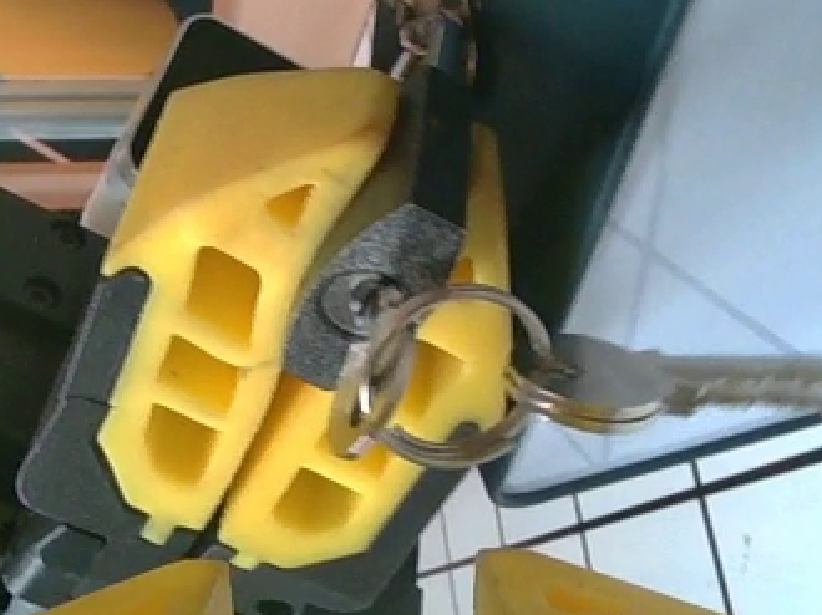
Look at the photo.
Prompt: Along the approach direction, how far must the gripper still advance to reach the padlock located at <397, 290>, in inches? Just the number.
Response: 1.1

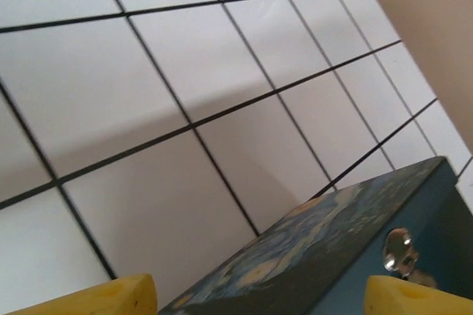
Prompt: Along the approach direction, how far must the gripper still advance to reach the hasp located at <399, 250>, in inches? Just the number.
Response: 1.6

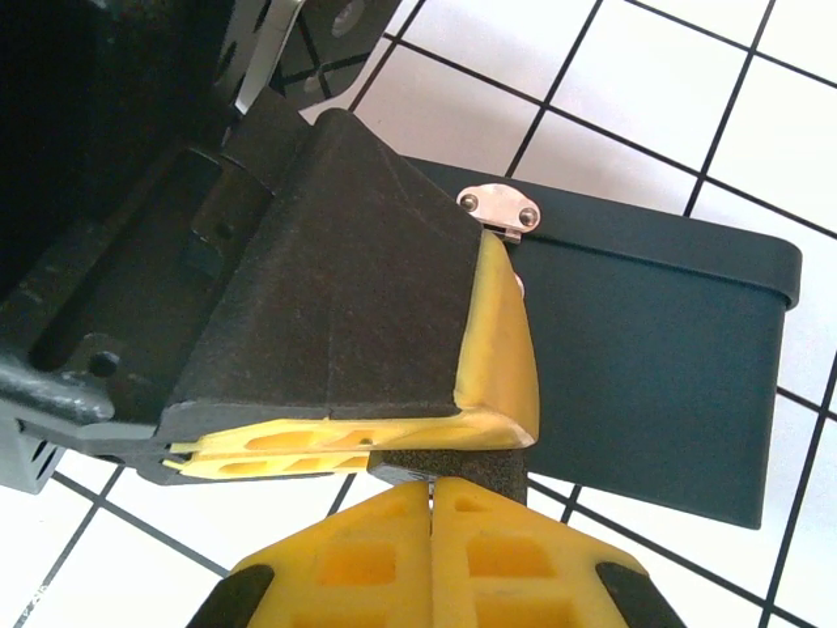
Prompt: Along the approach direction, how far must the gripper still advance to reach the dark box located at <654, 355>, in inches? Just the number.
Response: 1.9

